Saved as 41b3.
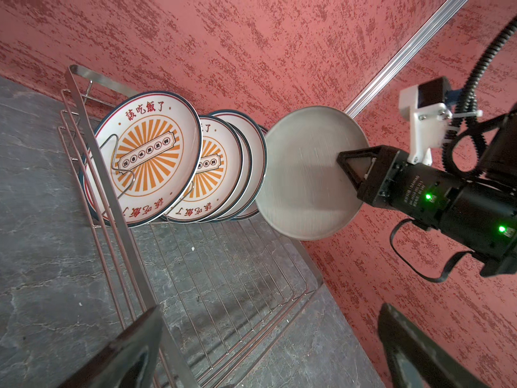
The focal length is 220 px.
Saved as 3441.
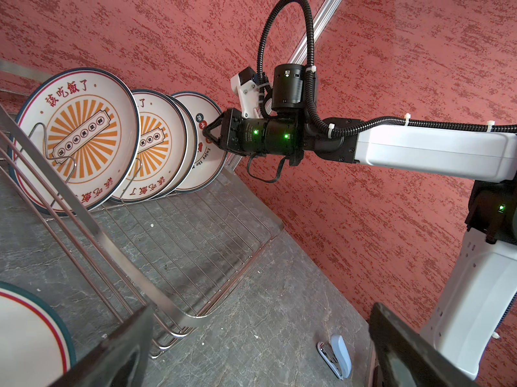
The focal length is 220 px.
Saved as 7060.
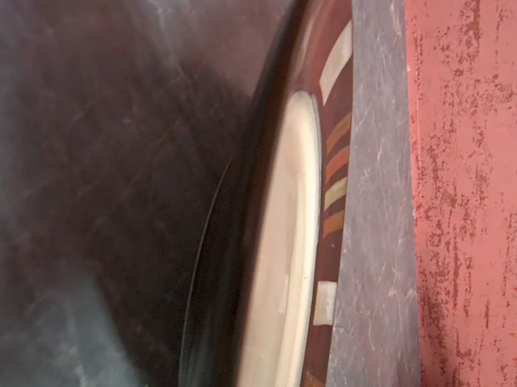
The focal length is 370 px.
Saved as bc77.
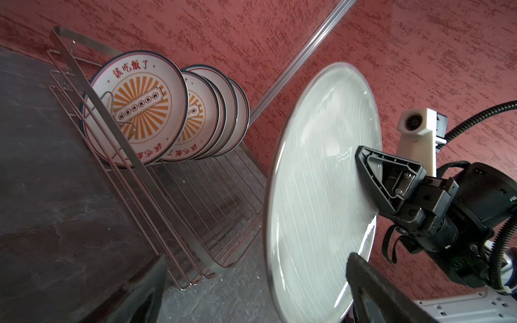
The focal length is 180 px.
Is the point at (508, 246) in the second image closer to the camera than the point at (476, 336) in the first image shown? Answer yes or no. Yes.
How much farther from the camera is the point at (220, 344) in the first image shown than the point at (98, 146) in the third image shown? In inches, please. 7.7
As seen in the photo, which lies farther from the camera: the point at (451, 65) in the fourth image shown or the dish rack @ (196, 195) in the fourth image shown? point at (451, 65) in the fourth image shown
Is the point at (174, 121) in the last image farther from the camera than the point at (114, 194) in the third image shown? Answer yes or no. Yes.
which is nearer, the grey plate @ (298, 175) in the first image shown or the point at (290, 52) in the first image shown grey plate @ (298, 175) in the first image shown
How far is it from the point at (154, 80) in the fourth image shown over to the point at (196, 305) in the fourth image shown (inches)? 12.9
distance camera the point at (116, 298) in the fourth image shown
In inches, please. 2.6
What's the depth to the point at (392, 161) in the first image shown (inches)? 9.0
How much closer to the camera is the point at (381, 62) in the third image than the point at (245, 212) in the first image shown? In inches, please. 3.4
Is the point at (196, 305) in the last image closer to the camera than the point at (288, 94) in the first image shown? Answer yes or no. Yes.
